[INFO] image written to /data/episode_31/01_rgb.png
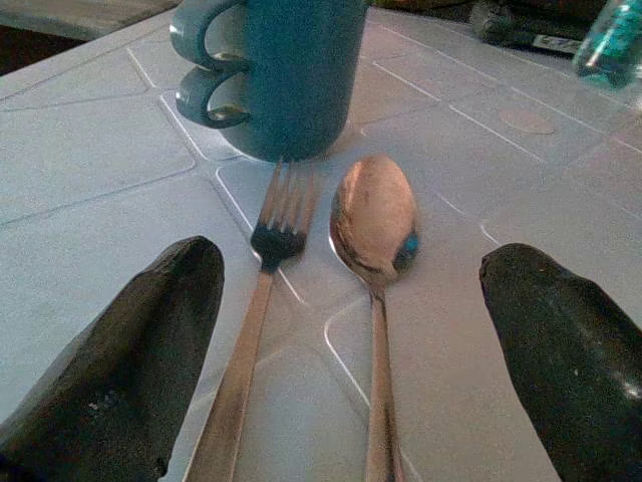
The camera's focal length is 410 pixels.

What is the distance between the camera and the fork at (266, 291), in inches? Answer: 5.8
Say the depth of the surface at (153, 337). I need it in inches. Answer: 2.5
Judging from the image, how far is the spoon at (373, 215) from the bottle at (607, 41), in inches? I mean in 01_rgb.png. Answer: 14.8
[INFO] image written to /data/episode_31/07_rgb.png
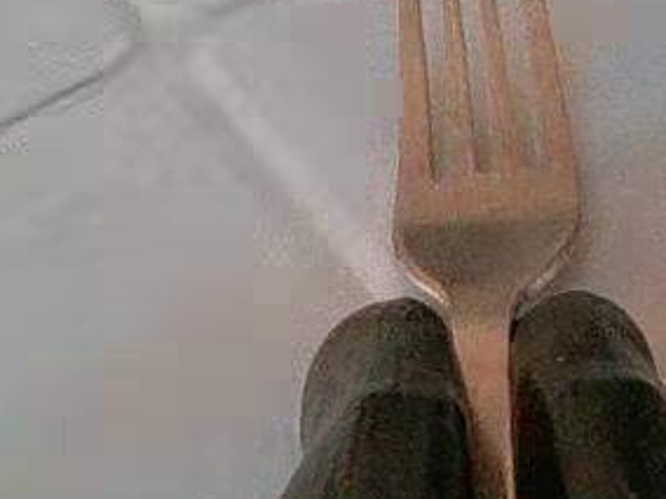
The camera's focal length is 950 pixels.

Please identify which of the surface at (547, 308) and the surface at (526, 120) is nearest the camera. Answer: surface at (547, 308)
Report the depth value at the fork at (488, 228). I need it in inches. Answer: 4.7
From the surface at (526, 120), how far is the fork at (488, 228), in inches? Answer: 0.7
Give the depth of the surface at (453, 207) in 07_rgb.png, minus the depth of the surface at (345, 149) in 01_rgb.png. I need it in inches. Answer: -4.6
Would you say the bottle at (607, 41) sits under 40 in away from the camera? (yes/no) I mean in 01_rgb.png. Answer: yes
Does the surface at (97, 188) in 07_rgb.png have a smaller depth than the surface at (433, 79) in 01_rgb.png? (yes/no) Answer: yes
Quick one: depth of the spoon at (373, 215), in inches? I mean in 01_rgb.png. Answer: 6.5
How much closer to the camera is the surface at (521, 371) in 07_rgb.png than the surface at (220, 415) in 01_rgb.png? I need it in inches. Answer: 0.9
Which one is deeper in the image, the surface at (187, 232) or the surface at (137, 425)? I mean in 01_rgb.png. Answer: surface at (187, 232)
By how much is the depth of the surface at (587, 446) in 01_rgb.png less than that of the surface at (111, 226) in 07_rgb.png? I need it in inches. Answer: 2.4
